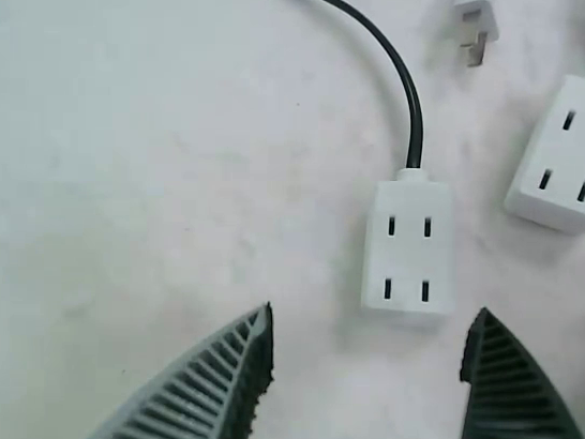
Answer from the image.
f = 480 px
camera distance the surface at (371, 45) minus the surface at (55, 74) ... -3.8 centimetres.
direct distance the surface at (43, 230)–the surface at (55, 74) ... 8.3 centimetres.
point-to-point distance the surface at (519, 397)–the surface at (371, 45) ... 16.2 centimetres.
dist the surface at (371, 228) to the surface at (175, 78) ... 12.5 centimetres.
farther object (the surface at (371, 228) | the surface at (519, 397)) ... The surface at (371, 228).
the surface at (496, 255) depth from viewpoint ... 17.0 centimetres.
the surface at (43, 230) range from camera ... 21.9 centimetres.
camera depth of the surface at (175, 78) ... 22.9 centimetres.
